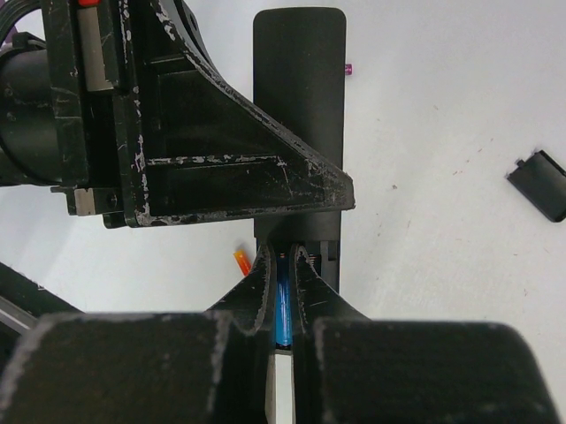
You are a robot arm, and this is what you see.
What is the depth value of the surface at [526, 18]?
34.8 cm
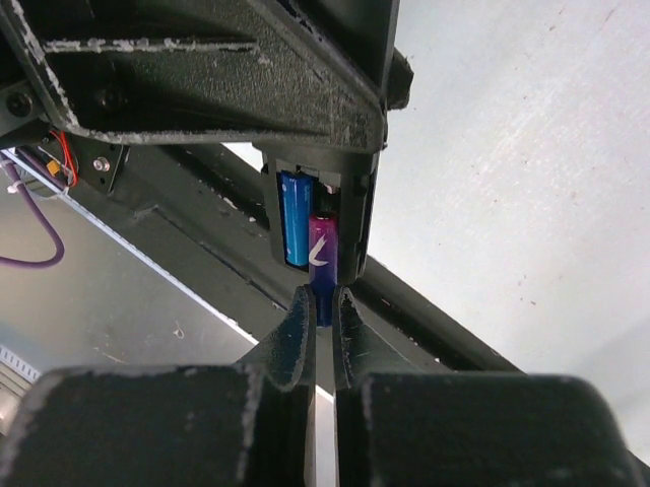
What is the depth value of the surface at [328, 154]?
11.0 cm
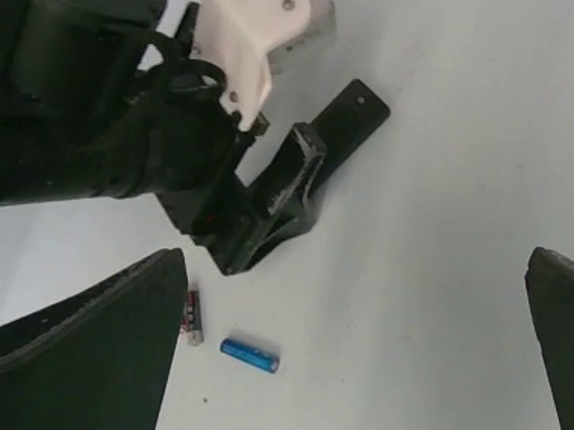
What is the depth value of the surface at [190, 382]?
42.7 cm
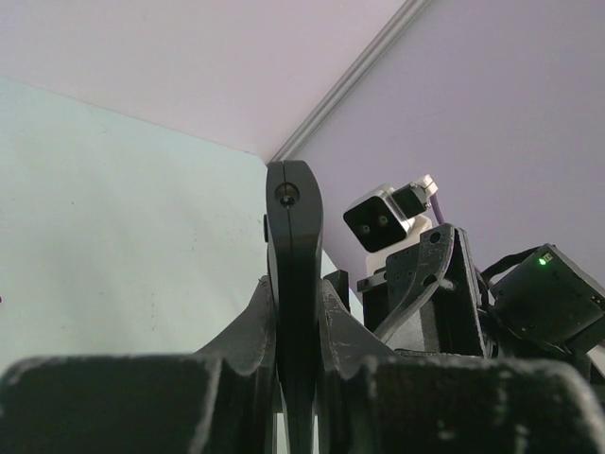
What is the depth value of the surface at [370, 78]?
86.7 cm
